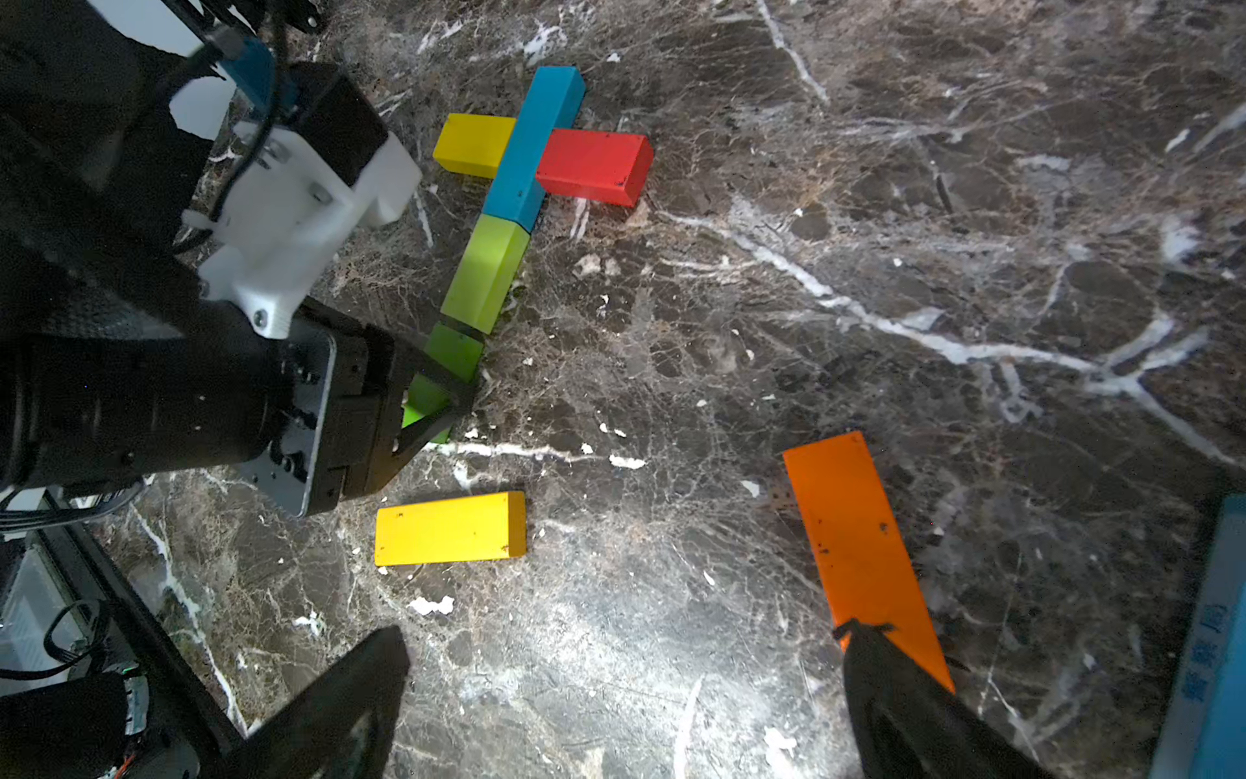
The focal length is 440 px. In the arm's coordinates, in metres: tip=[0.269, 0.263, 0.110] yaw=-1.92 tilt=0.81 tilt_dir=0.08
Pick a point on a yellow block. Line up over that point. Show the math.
Yellow block: pixel (464, 528)
Where the gripper would land: (713, 590)
Offset right in the image: about -0.122 m
Offset up in the image: about 0.022 m
Image right, in the arm's axes = (cos(yaw), sin(yaw)) = (cos(-1.92), sin(-1.92)) = (-0.342, -0.940)
Image up, in the arm's axes = (-sin(yaw), cos(yaw)) = (0.940, -0.342)
Move = offset right * image right + offset up * image up = -0.122 * (-0.342, -0.940) + 0.022 * (0.940, -0.342) = (0.062, 0.107) m
Goal = tip + move = (0.269, 0.263) + (0.062, 0.107) = (0.331, 0.370) m
Length of the move = sqrt(0.062^2 + 0.107^2) = 0.124 m
Lined up before the move (within 0.02 m)? 0.124 >= 0.02, so no
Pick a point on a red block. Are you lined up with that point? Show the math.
Red block: pixel (594, 166)
Where the gripper would land: (713, 590)
Offset right in the image: about -0.050 m
Offset up in the image: about 0.195 m
Image right, in the arm's axes = (cos(yaw), sin(yaw)) = (cos(-1.92), sin(-1.92)) = (-0.342, -0.940)
Image up, in the arm's axes = (-sin(yaw), cos(yaw)) = (0.940, -0.342)
Move = offset right * image right + offset up * image up = -0.050 * (-0.342, -0.940) + 0.195 * (0.940, -0.342) = (0.200, -0.020) m
Goal = tip + move = (0.269, 0.263) + (0.200, -0.020) = (0.469, 0.243) m
Length of the move = sqrt(0.200^2 + (-0.020)^2) = 0.201 m
Lined up (within 0.02 m)? 0.201 >= 0.02, so no
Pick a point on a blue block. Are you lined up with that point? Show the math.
Blue block: pixel (551, 106)
Where the gripper would land: (713, 590)
Offset right in the image: about -0.077 m
Offset up in the image: about 0.240 m
Image right, in the arm's axes = (cos(yaw), sin(yaw)) = (cos(-1.92), sin(-1.92)) = (-0.342, -0.940)
Image up, in the arm's axes = (-sin(yaw), cos(yaw)) = (0.940, -0.342)
Move = offset right * image right + offset up * image up = -0.077 * (-0.342, -0.940) + 0.240 * (0.940, -0.342) = (0.252, -0.010) m
Goal = tip + move = (0.269, 0.263) + (0.252, -0.010) = (0.521, 0.253) m
Length of the move = sqrt(0.252^2 + (-0.010)^2) = 0.252 m
Lined up (within 0.02 m)? 0.252 >= 0.02, so no
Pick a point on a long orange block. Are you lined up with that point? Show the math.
Long orange block: pixel (867, 574)
Where the gripper would land: (713, 590)
Offset right in the image: about 0.056 m
Offset up in the image: about 0.010 m
Image right, in the arm's axes = (cos(yaw), sin(yaw)) = (cos(-1.92), sin(-1.92)) = (-0.342, -0.940)
Image up, in the arm's axes = (-sin(yaw), cos(yaw)) = (0.940, -0.342)
Move = offset right * image right + offset up * image up = 0.056 * (-0.342, -0.940) + 0.010 * (0.940, -0.342) = (-0.010, -0.056) m
Goal = tip + move = (0.269, 0.263) + (-0.010, -0.056) = (0.259, 0.207) m
Length of the move = sqrt((-0.010)^2 + (-0.056)^2) = 0.057 m
Lined up (within 0.02 m)? 0.057 >= 0.02, so no
